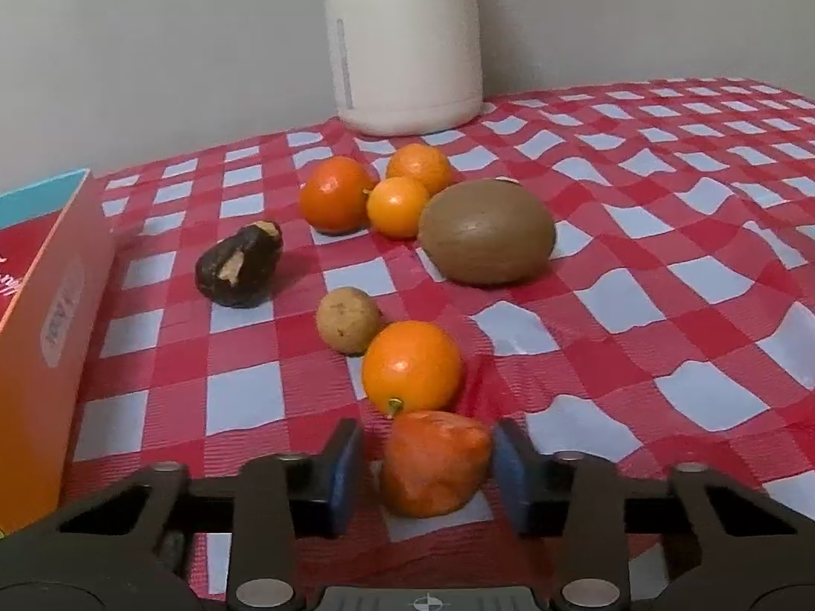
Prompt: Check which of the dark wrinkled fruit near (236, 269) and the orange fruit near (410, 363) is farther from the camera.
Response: The dark wrinkled fruit

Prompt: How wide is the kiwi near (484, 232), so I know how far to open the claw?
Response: ~0.059 m

